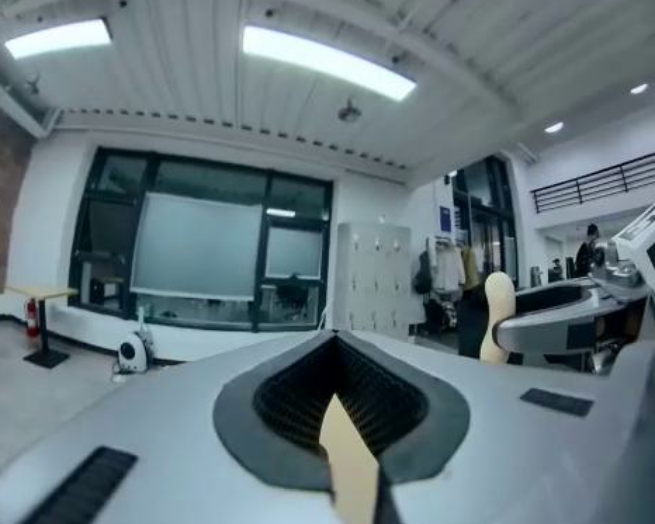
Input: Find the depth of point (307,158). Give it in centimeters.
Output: 249.0 cm
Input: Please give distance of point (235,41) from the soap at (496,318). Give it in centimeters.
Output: 207.4 cm
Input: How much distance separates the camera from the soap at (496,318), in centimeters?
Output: 14.2 cm
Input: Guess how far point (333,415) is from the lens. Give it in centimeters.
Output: 66.3 cm
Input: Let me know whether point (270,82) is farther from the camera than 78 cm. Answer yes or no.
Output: yes
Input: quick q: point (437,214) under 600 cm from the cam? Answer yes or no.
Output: yes
